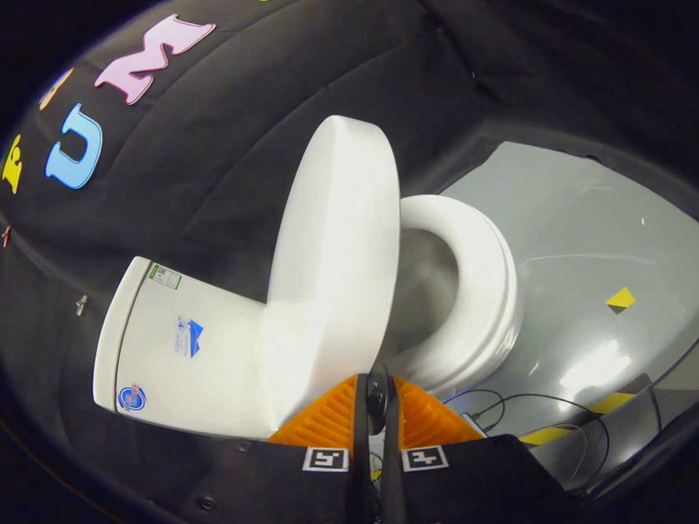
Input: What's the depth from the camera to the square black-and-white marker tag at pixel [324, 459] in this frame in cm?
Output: approximately 6.0 cm
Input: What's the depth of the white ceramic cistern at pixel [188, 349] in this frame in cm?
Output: approximately 36.8 cm
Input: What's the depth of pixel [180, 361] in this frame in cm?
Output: approximately 34.2 cm
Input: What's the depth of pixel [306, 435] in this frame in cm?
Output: approximately 8.0 cm
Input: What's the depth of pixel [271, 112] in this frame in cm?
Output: approximately 61.6 cm
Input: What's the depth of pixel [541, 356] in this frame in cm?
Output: approximately 46.3 cm
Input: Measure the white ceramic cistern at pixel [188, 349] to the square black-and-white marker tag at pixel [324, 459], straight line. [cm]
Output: approximately 41.6 cm
